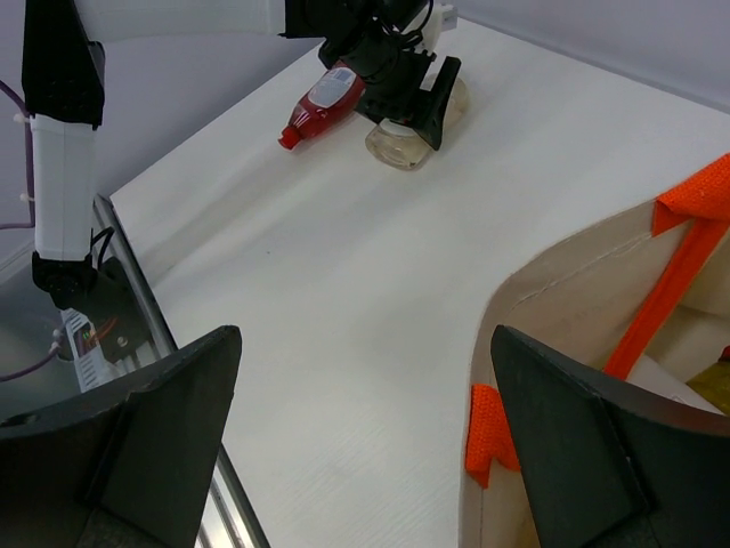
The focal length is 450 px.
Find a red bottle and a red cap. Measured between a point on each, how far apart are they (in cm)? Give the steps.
Red bottle: at (333, 97), depth ≈ 71.5 cm
Red cap: at (290, 137), depth ≈ 71.2 cm
Difference in the image plane ≈ 9.5 cm
Depth difference = 71.5 - 71.2 = 0.3 cm
Straight-line distance = sqrt(difference in the image plane^2 + depth difference^2) = sqrt(9.5^2 + 0.3^2) = 9.5 cm
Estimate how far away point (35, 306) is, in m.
0.737
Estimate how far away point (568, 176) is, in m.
0.547
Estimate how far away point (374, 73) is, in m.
0.517
